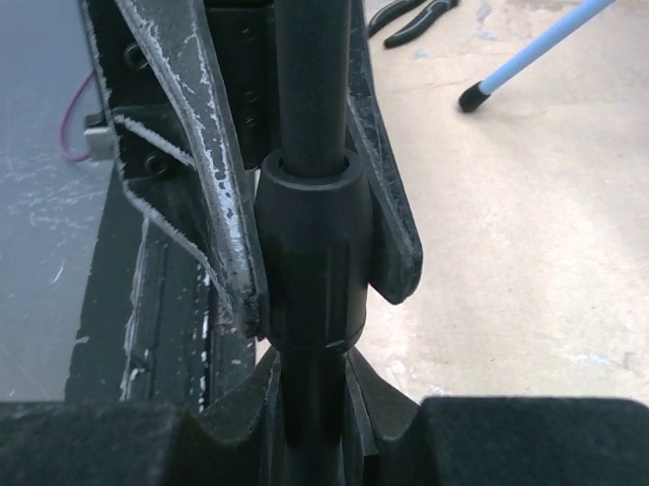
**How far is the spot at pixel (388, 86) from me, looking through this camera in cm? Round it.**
45 centimetres

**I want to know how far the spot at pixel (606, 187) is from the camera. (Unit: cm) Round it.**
36 centimetres

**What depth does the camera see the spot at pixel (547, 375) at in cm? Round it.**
29 centimetres

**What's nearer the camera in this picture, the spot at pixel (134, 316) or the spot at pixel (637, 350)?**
the spot at pixel (637, 350)

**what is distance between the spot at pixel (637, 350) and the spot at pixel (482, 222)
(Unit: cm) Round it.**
14 centimetres

